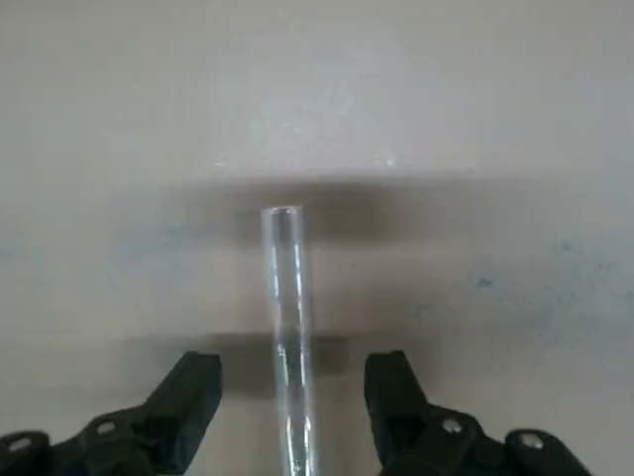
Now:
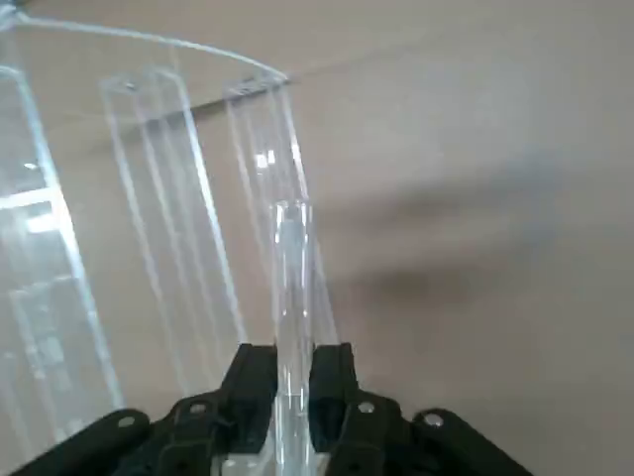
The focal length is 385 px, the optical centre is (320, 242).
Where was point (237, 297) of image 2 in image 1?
out of view
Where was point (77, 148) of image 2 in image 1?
out of view
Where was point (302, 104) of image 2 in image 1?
out of view
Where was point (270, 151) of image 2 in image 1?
out of view
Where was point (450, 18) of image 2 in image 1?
out of view
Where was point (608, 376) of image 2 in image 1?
out of view
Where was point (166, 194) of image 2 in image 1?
out of view
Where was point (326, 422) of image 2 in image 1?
on the gripper
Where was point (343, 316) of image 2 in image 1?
out of view
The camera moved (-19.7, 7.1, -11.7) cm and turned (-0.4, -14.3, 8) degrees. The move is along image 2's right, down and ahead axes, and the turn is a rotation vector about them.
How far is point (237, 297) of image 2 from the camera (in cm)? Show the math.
Match in image 1: out of view, so can't triangulate
Depth by eye ≈ 39.6 cm
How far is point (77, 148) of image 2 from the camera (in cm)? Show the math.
Match in image 1: out of view, so can't triangulate
Depth by eye ≈ 40.9 cm
